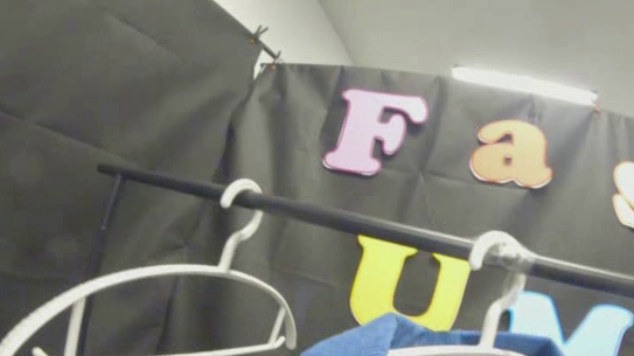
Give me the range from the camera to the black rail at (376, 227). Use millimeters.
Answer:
291 millimeters.
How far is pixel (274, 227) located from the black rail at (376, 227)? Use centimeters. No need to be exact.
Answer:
78 centimeters.
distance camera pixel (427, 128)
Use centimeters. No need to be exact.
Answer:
113 centimeters.
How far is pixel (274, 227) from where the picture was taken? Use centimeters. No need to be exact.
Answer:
105 centimeters.
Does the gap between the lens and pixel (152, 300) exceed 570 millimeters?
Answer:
Yes.
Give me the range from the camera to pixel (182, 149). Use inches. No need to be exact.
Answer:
43 inches.
